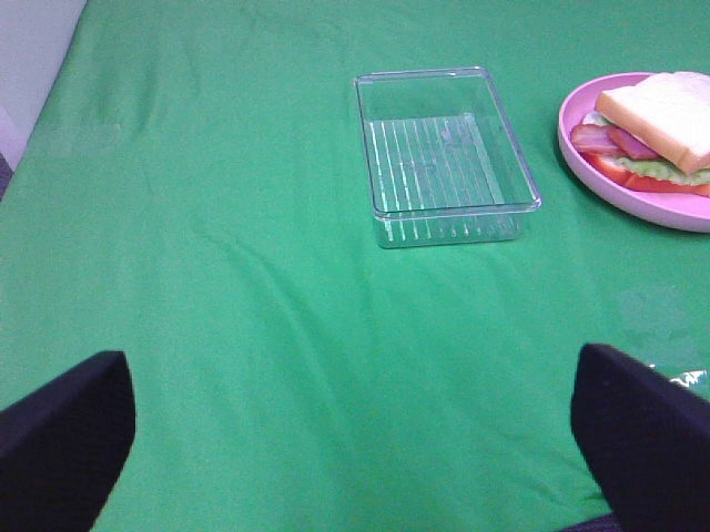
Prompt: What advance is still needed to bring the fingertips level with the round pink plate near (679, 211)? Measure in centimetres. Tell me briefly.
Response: Around 32.5 centimeters forward.

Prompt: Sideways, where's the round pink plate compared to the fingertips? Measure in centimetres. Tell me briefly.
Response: Close to 27.1 centimeters right.

